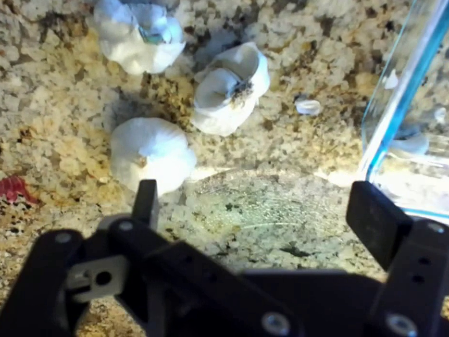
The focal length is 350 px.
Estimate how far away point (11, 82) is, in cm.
25.9
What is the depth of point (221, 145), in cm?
27.2
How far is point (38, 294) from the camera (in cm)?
8.5
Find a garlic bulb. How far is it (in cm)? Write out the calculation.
Pixel: (142, 43)
Endpoints: (96, 30), (184, 47)
Apparent span = sqrt((184 - 96)^2 + (47 - 30)^2) = 90 px
True span: about 5.5 cm
Depth = focal length * true span / apparent span = 350 * 5.5 / 90 = 21.4 cm
